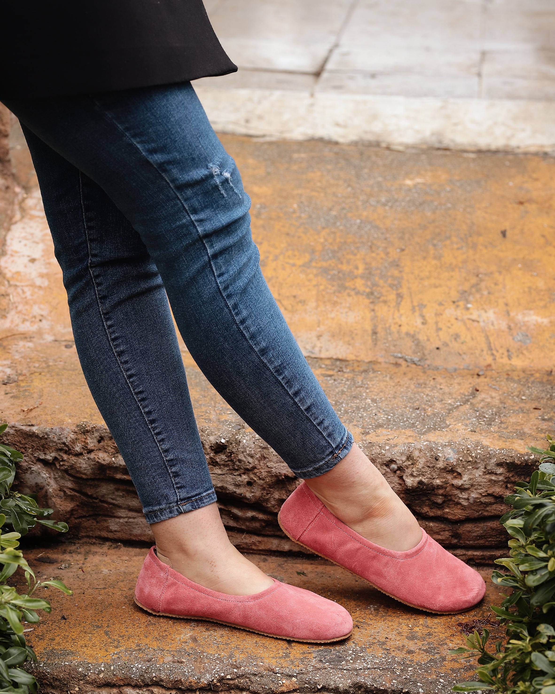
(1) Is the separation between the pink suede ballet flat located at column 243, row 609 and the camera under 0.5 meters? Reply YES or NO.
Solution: NO.
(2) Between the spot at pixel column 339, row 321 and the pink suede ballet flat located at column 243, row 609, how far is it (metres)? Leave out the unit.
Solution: 0.63
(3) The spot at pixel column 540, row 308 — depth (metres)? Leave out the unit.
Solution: 1.57
